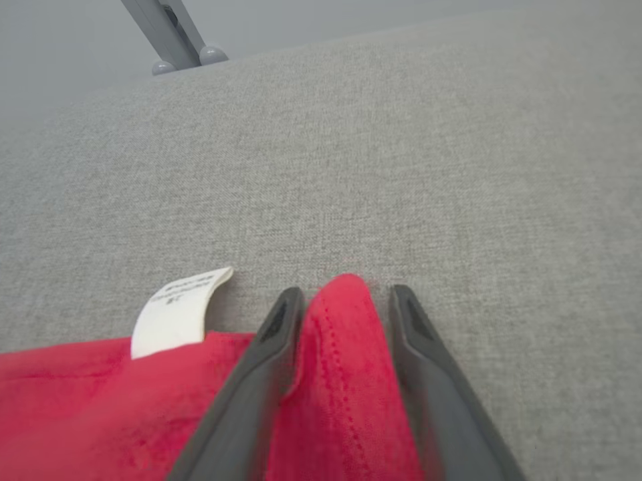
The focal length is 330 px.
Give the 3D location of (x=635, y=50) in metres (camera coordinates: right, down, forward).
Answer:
(0.145, -0.088, 0.137)

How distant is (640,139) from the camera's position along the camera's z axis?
0.367 feet

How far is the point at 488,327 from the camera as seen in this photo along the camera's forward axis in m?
0.091

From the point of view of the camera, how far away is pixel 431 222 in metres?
0.110

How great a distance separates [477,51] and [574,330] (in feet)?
0.467

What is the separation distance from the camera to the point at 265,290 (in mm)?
109

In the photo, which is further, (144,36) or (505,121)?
(144,36)

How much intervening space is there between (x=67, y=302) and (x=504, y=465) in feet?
0.472

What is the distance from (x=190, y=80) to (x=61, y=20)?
40.2 centimetres

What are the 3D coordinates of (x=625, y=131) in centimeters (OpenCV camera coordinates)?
(11.5, -4.1, 11.5)

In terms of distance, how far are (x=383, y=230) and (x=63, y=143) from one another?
0.198 metres

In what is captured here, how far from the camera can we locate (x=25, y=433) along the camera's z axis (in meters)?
0.101

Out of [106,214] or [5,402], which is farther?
[106,214]

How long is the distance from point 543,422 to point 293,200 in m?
0.103

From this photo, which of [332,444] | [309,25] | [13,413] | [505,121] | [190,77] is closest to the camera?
[332,444]

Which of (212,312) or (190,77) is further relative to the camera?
(190,77)

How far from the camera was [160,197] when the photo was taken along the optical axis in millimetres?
145

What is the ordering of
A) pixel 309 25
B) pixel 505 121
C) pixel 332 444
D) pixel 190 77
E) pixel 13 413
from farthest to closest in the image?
pixel 309 25 → pixel 190 77 → pixel 505 121 → pixel 13 413 → pixel 332 444

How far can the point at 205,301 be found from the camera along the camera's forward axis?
0.102 metres

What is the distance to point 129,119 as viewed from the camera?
19.4cm

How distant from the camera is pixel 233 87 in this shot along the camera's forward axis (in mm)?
191

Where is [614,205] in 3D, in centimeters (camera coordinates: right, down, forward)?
(9.7, -1.2, 10.1)

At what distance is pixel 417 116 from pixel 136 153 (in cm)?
13.7
